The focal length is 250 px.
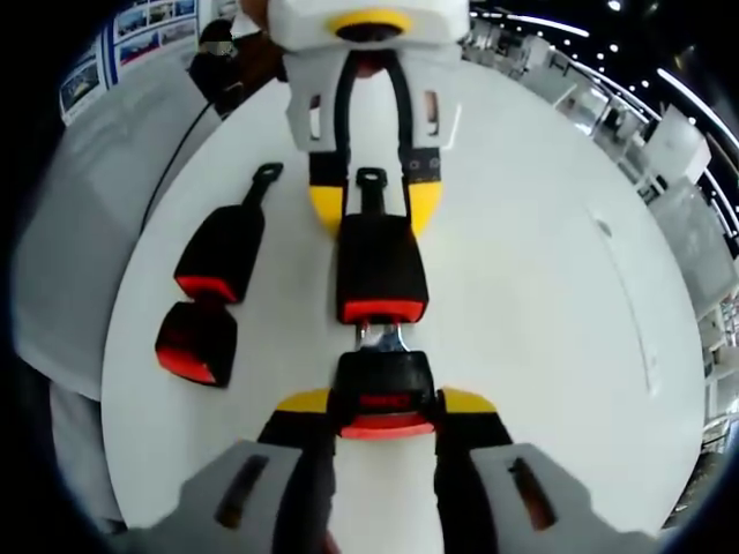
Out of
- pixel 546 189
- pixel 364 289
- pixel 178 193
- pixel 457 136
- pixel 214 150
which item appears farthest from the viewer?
pixel 457 136

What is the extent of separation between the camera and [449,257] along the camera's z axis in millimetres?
182

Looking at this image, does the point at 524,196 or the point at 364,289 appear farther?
the point at 524,196

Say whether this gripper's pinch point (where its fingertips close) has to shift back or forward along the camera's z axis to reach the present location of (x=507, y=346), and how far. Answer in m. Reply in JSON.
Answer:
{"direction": "forward", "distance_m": 0.026}

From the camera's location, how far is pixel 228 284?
12.4 centimetres

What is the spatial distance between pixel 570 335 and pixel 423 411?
15.7 centimetres

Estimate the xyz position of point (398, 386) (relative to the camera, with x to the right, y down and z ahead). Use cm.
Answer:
(1.0, 4.9, 10.8)

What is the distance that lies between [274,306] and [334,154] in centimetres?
10.1

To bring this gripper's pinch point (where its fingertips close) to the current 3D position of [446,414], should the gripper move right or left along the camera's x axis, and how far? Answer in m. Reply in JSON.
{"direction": "right", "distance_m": 0.022}

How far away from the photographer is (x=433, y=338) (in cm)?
15.0

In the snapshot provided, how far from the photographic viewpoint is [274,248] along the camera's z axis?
0.170m

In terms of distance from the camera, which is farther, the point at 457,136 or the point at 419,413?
the point at 457,136

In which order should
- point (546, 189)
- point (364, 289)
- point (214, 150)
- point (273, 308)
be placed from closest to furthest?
point (364, 289) → point (273, 308) → point (214, 150) → point (546, 189)

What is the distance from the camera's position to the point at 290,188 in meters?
0.202

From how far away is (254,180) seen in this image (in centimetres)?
19.9

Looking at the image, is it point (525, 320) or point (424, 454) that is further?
point (525, 320)

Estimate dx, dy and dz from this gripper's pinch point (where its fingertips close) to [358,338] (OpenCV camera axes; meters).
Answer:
(-0.015, -0.030, 0.012)

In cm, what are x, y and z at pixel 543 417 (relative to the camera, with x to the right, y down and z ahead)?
(11.9, 9.7, 12.6)

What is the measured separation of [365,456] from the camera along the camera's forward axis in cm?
11.2

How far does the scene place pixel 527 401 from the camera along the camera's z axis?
0.132 meters

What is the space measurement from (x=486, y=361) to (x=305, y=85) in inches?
7.76

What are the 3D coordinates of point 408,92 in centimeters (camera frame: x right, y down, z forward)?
(1.6, -10.1, 10.1)

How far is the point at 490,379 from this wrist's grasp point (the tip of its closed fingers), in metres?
0.071

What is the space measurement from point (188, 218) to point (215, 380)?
16.6 cm

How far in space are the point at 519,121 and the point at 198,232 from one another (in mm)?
622

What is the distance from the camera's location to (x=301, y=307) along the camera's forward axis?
0.494 ft

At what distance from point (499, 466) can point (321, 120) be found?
0.538 ft
